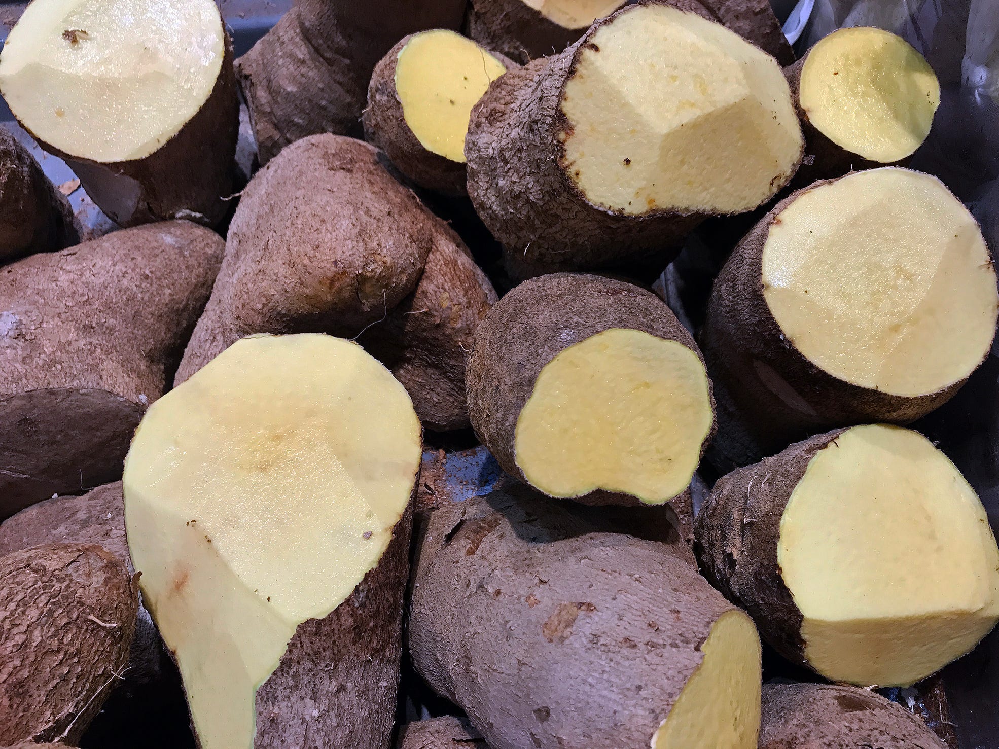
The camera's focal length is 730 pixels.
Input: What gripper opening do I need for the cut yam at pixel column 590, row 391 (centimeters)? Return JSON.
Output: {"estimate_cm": 10.0}
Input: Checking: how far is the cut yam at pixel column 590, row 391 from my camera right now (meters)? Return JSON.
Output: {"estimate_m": 0.278}
